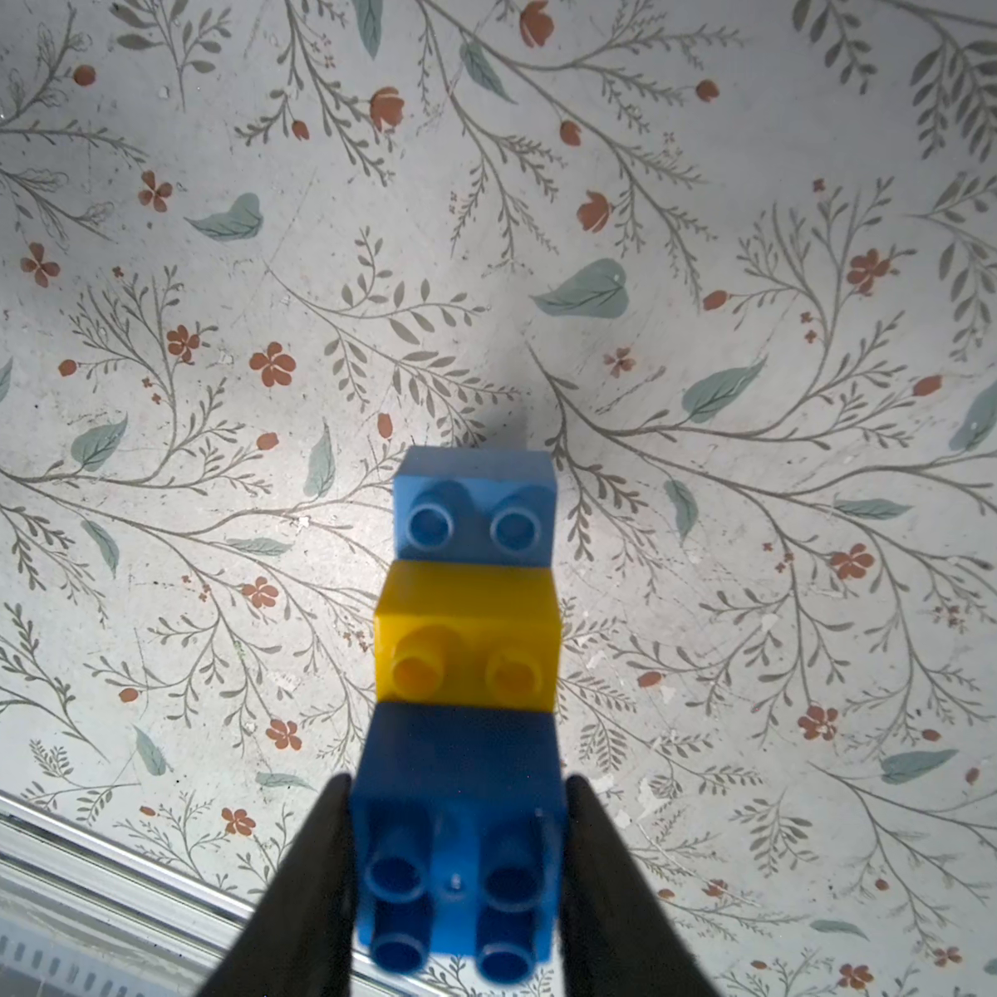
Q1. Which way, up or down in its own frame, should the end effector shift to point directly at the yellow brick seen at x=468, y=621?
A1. up

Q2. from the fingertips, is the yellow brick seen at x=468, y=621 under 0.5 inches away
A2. no

